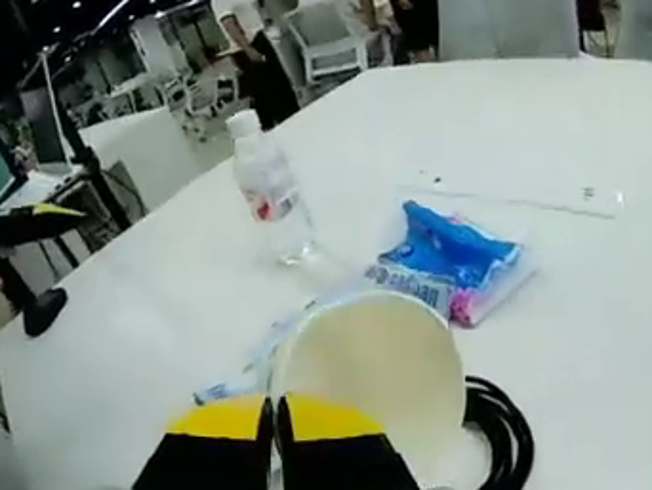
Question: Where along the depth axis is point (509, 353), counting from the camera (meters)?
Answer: It's about 0.289 meters away.

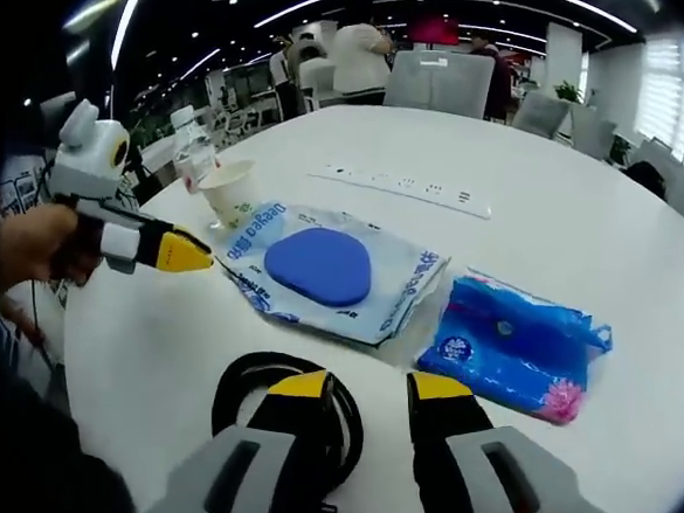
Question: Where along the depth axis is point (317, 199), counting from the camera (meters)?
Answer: It's about 0.342 meters away.

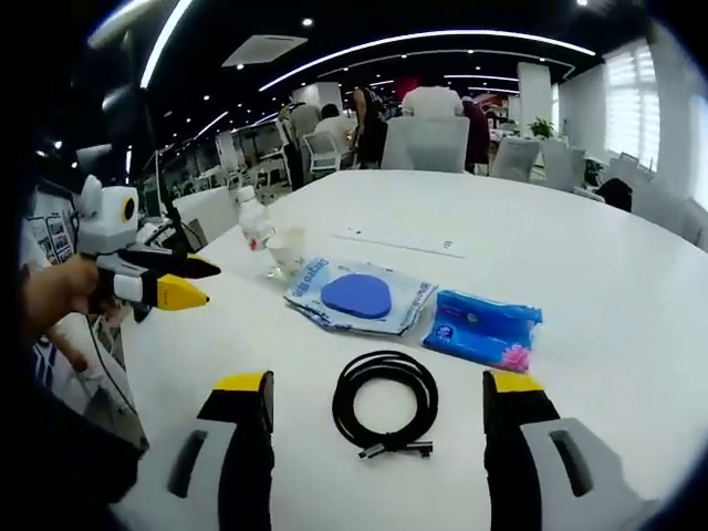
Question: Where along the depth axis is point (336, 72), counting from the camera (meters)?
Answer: It's about 4.100 meters away.

